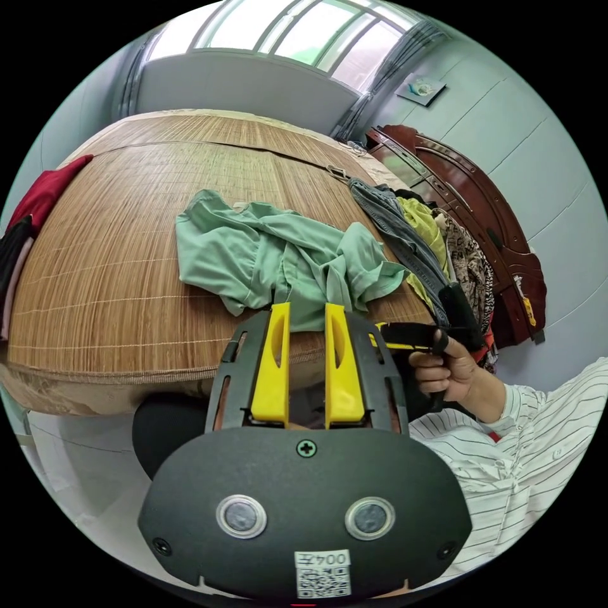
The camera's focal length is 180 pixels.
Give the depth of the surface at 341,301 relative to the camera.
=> 30.4 cm
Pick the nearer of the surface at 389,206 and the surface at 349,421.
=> the surface at 349,421
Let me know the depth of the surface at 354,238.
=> 36.4 cm
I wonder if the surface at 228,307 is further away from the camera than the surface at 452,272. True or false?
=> false
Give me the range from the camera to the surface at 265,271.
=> 29.0 cm
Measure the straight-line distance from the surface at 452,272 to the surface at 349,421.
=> 80.2 cm
